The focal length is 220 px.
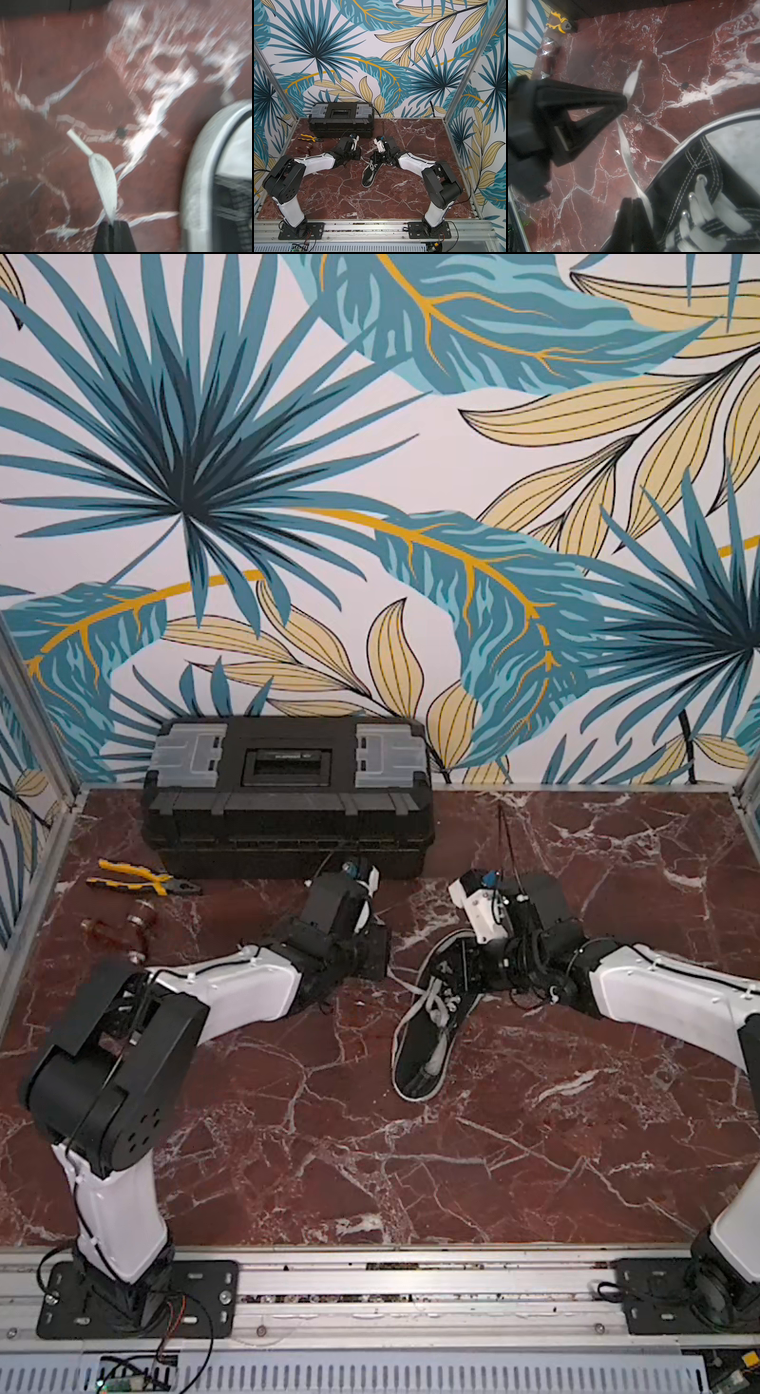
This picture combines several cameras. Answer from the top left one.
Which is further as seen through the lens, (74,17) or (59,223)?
(74,17)

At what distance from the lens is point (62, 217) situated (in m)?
0.140

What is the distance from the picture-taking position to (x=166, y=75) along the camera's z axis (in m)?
0.188

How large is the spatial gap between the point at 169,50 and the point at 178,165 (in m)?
0.094

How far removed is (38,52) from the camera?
0.156 meters

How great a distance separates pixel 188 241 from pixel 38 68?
15.2 centimetres

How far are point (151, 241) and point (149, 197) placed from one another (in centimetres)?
2.6

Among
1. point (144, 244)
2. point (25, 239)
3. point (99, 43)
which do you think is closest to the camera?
point (25, 239)

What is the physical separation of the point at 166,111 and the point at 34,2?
12.4 cm

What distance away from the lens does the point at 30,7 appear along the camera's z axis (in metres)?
0.147

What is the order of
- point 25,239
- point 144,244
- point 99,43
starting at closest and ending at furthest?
point 25,239
point 144,244
point 99,43

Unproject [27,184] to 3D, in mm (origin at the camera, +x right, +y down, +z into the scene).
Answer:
(-62, 34, 137)

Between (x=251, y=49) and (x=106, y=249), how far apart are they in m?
0.233

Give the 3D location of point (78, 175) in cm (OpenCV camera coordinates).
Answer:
(-3.2, 3.0, 14.8)

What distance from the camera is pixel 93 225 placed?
14.5 centimetres

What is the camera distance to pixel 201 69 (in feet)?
0.661

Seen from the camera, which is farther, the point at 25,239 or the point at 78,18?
the point at 78,18

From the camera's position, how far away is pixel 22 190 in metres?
0.136

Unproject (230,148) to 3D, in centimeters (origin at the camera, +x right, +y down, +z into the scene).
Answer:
(6.9, 1.3, 15.1)

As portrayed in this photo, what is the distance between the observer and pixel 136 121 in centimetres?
17.0

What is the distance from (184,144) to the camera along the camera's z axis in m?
0.179

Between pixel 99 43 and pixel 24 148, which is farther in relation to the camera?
pixel 99 43

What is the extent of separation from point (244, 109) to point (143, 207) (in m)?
0.096
